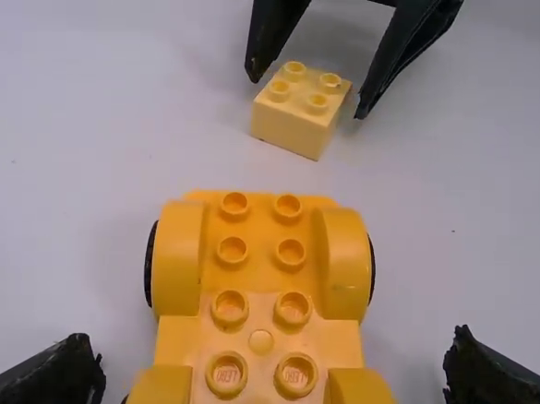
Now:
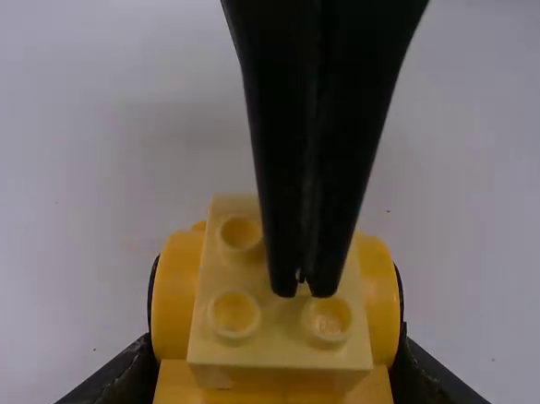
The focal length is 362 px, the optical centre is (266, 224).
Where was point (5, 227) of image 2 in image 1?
[103, 177]
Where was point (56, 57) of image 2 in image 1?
[163, 35]
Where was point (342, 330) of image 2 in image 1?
moved
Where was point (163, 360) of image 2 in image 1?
on the gripper
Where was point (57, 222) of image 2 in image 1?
[148, 183]
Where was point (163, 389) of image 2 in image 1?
on the gripper
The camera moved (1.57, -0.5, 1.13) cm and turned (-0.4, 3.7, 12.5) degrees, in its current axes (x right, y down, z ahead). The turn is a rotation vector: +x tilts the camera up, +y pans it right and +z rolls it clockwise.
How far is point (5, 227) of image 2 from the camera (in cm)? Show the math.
Same point in image 1: (103, 177)
Lens distortion: small
Corrected for the turn = (103, 177) rotated by (0.4, -3.7, -12.5) degrees = (67, 213)
Shift in x = 67 - 5 = 62 px
Pixels from centre = 67 - 266 = -199 px
Depth = (focal length × move right - pixels from centre × move ahead) / shift = (362 × 1.57 - (-199) × 1.13) / 62 = (568.34 - (-224.87)) / 62 = 793.21 / 62 = 12.8 cm
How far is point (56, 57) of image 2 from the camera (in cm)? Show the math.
Same point in image 1: (163, 35)
Lens distortion: small
Corrected for the turn = (163, 35) rotated by (0.4, -3.7, -12.5) degrees = (97, 57)
Shift in x = 97 - 56 = 41 px
Pixels from centre = 97 - 266 = -169 px
Depth = (focal length × move right - pixels from centre × move ahead) / shift = (362 × 1.57 - (-169) × 1.13) / 41 = (568.34 - (-190.97)) / 41 = 759.31 / 41 = 18.5 cm
